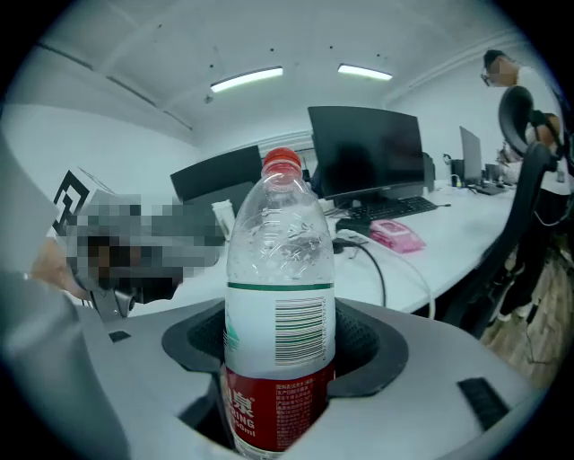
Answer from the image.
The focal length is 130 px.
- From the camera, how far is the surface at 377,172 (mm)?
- around 500 millimetres
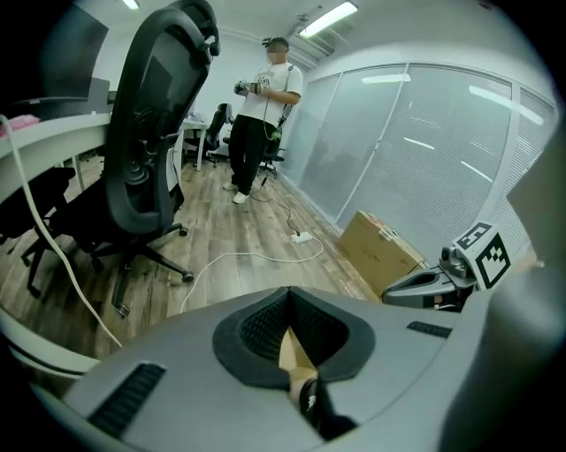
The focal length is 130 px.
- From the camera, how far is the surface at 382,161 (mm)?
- around 1153 millimetres
